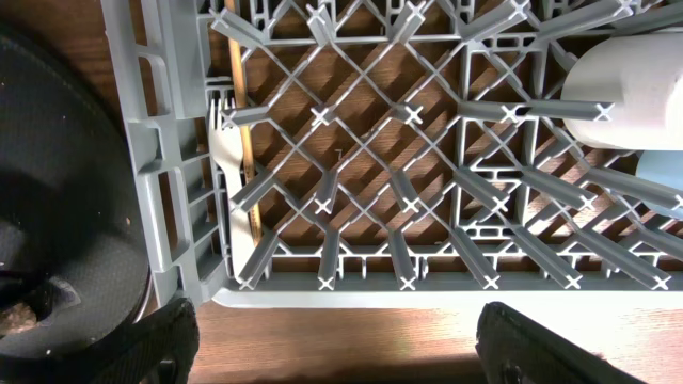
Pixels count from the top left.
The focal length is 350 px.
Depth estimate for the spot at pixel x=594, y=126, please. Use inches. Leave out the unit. 8.9
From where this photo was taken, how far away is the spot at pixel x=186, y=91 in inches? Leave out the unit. 9.6
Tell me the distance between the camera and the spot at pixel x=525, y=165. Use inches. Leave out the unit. 10.9
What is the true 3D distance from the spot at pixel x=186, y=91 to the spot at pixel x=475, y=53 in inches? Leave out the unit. 8.5
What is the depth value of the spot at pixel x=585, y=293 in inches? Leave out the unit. 11.3
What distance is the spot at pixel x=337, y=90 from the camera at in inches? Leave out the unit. 11.1
